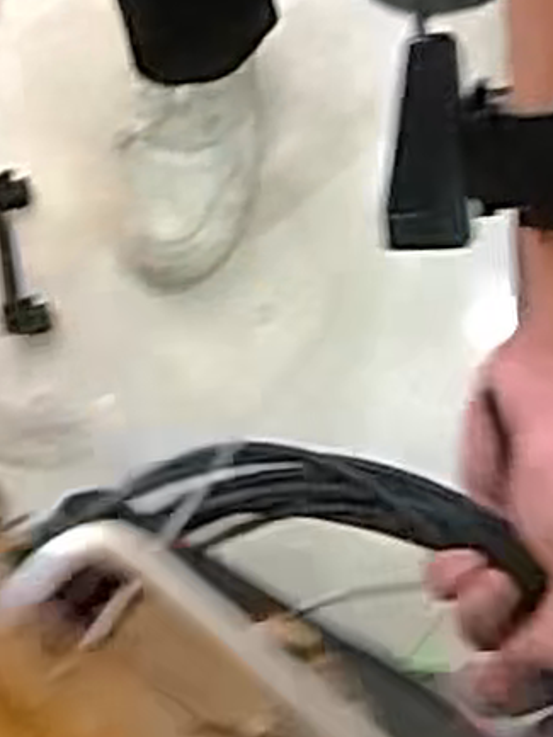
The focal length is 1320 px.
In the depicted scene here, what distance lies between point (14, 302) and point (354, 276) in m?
0.267

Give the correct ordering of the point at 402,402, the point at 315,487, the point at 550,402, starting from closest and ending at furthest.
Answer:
1. the point at 550,402
2. the point at 315,487
3. the point at 402,402

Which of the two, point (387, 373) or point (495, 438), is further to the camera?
point (387, 373)

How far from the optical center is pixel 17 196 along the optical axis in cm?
103.4

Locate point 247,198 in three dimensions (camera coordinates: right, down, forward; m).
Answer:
(-0.023, -0.133, 1.020)

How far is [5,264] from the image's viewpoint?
1015mm

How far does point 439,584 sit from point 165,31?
51.4 centimetres

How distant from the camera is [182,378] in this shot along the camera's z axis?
1.007 meters

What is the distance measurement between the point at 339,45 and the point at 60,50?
0.226 m

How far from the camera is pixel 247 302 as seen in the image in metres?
1.052

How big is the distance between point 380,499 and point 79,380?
0.569 m

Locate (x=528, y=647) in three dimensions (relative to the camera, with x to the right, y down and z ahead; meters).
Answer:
(0.081, 0.089, 0.432)

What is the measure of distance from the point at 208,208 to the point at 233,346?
119 millimetres

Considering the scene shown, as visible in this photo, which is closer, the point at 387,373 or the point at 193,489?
the point at 193,489

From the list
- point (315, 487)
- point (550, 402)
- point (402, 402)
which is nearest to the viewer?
point (550, 402)

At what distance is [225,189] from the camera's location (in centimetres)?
99.5

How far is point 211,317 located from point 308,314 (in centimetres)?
7.7

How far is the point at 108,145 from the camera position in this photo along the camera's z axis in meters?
1.029

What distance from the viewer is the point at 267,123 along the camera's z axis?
1056mm

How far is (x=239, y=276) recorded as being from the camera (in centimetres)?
105.3

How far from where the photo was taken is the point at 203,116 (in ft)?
3.252

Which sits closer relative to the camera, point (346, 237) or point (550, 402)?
point (550, 402)

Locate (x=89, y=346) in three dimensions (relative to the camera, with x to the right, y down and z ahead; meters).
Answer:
(-0.140, -0.017, 0.988)
